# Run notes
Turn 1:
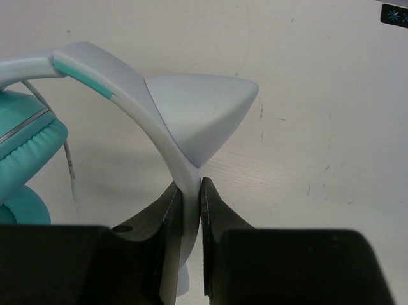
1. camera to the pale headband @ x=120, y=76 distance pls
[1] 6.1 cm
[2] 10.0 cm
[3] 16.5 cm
2
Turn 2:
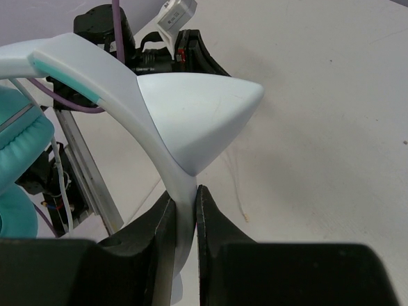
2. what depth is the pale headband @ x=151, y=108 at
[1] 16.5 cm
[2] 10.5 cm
2
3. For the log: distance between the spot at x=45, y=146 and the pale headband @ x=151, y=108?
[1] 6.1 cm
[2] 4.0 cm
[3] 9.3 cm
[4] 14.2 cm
1
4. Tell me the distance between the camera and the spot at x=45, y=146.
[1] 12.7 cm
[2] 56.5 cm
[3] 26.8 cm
1
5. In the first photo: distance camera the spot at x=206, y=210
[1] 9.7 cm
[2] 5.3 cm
1
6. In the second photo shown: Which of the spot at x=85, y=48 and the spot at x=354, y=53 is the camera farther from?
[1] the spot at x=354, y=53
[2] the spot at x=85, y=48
1
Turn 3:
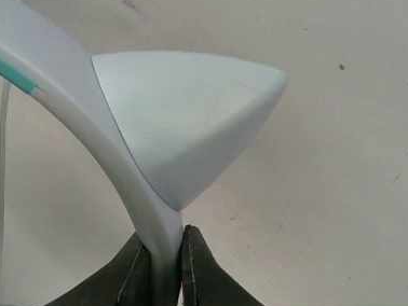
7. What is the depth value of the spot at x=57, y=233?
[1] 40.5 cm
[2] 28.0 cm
1
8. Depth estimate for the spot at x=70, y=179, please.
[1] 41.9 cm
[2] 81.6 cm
1
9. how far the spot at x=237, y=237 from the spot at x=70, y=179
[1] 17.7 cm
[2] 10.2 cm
1
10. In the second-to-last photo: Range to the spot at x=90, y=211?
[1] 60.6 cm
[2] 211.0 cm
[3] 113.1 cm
1
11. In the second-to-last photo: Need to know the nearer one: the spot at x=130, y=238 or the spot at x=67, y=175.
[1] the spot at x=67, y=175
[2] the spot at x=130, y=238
2
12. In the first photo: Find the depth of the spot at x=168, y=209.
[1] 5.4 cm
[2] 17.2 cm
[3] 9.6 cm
3
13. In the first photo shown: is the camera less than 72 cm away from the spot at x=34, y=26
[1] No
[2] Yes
2
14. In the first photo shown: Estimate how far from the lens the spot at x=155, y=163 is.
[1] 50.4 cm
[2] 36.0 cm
2
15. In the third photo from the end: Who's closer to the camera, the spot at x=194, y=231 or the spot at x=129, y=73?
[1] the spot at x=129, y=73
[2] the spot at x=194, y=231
1
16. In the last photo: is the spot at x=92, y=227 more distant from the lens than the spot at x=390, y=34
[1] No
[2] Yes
1
